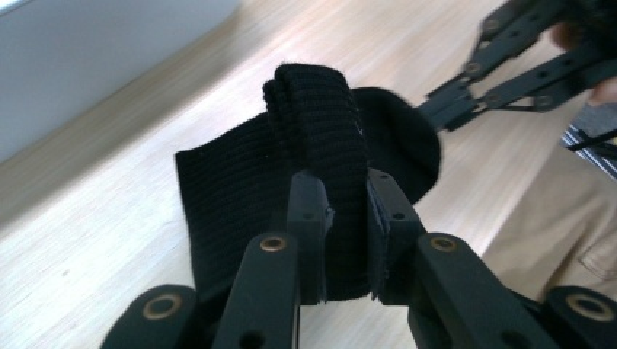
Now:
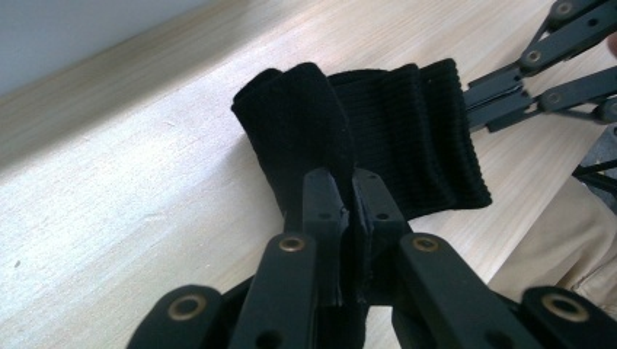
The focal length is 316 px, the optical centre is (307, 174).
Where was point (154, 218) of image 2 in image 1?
[172, 225]
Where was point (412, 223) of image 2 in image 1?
hidden
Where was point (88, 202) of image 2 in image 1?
[116, 217]
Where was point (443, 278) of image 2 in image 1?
on the gripper
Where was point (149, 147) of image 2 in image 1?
[161, 166]
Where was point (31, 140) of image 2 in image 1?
[66, 171]
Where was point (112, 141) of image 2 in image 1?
[131, 165]
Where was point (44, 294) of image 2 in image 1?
[88, 296]
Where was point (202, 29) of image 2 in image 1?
[196, 62]
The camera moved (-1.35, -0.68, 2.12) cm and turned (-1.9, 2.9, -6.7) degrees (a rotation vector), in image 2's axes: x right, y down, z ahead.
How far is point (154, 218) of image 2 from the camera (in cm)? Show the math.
In image 1: (172, 225)
Lens distortion: small
With the camera's turn undone = (172, 225) rotated by (1.9, -2.9, 6.7) degrees = (149, 198)
Parallax in y = 198 - 218 = -20 px
Pixels from centre = 198 - 174 = 24 px
Depth = (focal length * move down - pixels from centre * move ahead) / parallax = (316 * (-0.68) - 24 * 2.12) / (-20) = (-214.88 - 50.88) / (-20) = -265.76 / (-20) = 13.3 cm
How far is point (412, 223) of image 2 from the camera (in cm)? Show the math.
In image 1: hidden, so can't triangulate
Depth: about 17.7 cm
